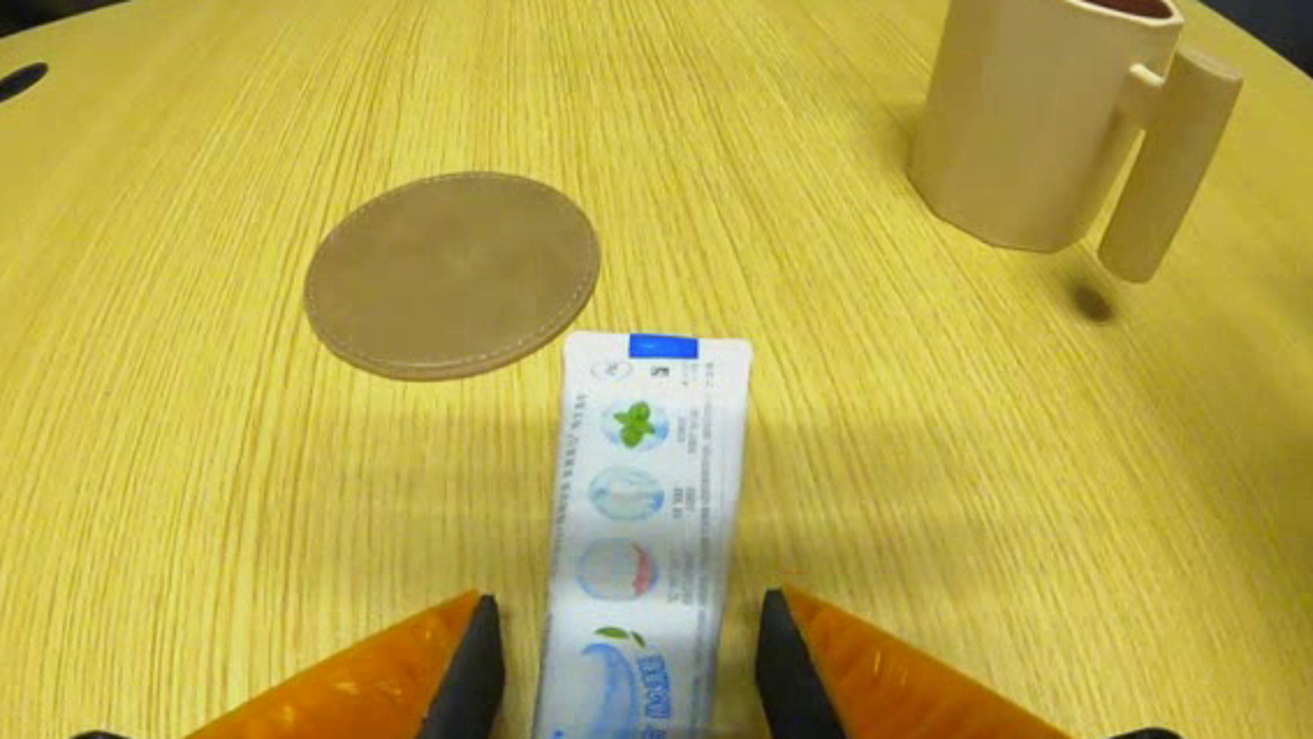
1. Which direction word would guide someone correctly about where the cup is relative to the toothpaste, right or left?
right
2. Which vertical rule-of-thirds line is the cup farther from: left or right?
left
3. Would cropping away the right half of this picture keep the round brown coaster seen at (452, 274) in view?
yes
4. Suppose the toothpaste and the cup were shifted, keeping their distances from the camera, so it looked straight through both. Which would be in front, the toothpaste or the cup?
the toothpaste
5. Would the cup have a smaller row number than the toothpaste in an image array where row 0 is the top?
yes
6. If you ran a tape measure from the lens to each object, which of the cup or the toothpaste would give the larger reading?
the cup
